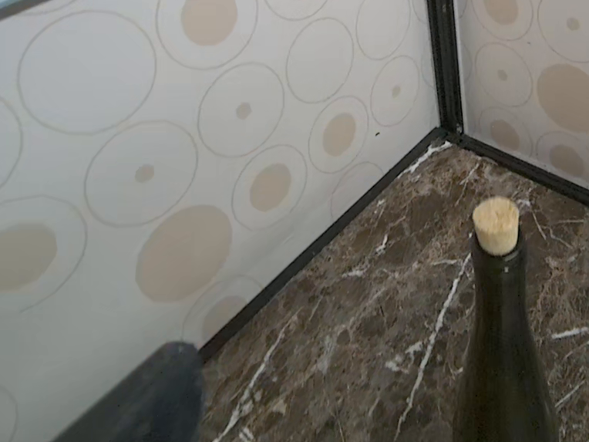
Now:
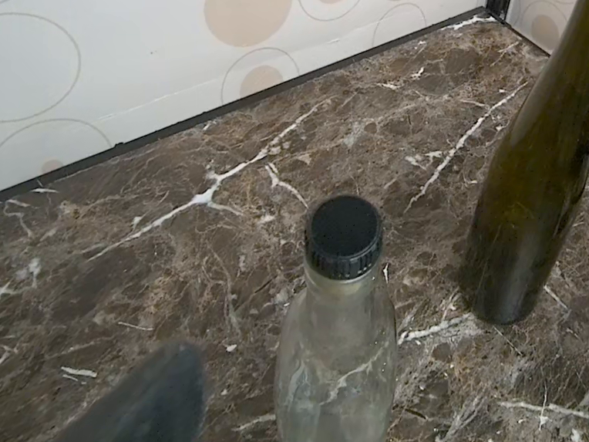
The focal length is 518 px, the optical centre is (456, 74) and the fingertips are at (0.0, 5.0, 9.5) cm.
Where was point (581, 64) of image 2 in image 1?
[496, 359]
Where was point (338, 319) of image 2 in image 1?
out of view
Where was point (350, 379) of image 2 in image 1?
out of view
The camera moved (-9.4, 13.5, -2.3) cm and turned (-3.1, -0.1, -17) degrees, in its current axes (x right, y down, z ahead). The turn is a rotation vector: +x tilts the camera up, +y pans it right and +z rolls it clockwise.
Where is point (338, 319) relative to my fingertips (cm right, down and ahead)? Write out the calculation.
Same point in image 1: out of view, so can't triangulate
Depth ≈ 20.3 cm
Right of the camera ≈ -4.6 cm
Down from the camera ≈ 9.0 cm
From the fingertips = (right, down, depth) - fingertips = (-4.6, 9.0, 20.3) - (0.0, 5.0, 9.5) = (-4.6, 4.0, 10.8) cm
Would the fingertips close on that exact spot? no
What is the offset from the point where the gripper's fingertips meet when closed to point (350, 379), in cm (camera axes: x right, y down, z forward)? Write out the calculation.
Same point in image 1: out of view, so can't triangulate
Depth ≈ 22.3 cm
Right of the camera ≈ -4.6 cm
Down from the camera ≈ 12.3 cm
From the fingertips = (right, down, depth) - fingertips = (-4.6, 12.3, 22.3) - (0.0, 5.0, 9.5) = (-4.6, 7.3, 12.8) cm
Would the fingertips close on that exact spot? no
